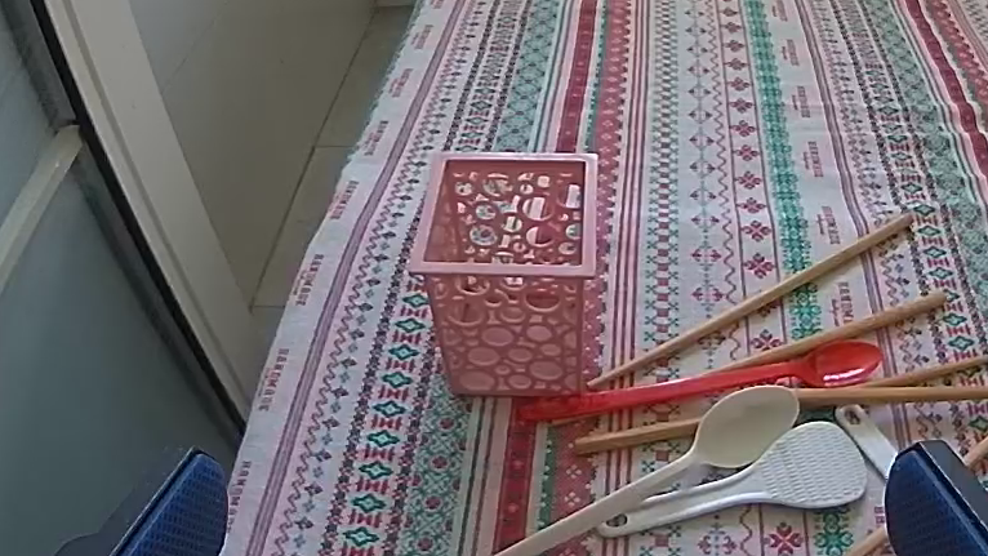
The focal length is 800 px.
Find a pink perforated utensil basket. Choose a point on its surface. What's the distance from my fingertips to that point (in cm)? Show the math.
Where the fingertips would meet: pixel (558, 428), depth: about 13.1 cm
Pink perforated utensil basket: pixel (507, 226), depth: about 40.5 cm
Forward = object depth - fingertip depth = 40.5 - 13.1 = 27.4 cm
Right of the fingertips: about -2.6 cm
Down from the fingertips: about -3.2 cm
Straight-line distance = sqrt(forward^2 + right^2 + down^2) = sqrt(27.4^2 + (-2.6)^2 + (-3.2)^2) = 27.7 cm
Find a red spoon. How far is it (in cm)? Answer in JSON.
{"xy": [851, 360], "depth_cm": 40.1}
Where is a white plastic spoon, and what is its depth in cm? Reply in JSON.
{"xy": [751, 418], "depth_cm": 37.3}
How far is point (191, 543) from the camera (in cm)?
9.5
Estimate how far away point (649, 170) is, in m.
0.533
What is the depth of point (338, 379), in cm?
40.7
